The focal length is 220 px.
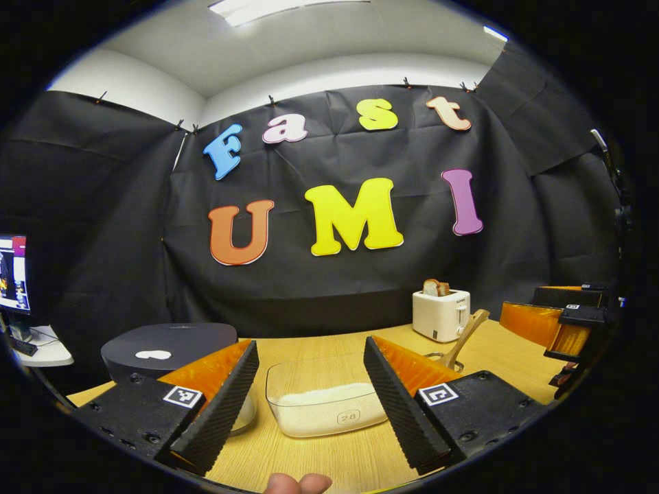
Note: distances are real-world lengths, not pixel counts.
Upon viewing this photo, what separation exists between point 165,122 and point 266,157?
0.748m

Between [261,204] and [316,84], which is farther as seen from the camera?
[316,84]

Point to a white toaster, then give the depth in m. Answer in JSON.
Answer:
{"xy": [440, 312], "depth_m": 0.501}

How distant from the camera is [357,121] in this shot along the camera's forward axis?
80.3cm

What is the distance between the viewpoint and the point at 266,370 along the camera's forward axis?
1.553 feet

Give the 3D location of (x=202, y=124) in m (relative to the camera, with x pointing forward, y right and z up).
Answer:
(1.030, -0.804, 0.913)

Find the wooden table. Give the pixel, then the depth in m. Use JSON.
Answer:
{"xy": [317, 343], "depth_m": 0.676}

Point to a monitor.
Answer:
(5, 271)

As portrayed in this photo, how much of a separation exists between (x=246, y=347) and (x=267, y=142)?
102.2 centimetres

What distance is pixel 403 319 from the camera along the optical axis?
73.6 centimetres

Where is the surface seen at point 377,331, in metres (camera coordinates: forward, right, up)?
(0.721, 0.176, -0.345)

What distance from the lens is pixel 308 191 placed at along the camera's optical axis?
2.663 feet

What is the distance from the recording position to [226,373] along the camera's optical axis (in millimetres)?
93

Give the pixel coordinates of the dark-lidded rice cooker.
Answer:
(166, 346)

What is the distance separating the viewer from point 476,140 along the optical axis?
26.49 inches

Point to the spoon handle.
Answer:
[465, 336]

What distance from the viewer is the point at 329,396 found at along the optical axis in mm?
342

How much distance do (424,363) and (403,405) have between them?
38mm

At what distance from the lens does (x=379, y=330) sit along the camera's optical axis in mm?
733

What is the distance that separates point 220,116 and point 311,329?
194.2 centimetres

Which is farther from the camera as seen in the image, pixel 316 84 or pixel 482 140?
pixel 316 84

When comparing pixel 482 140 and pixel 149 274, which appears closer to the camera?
pixel 482 140
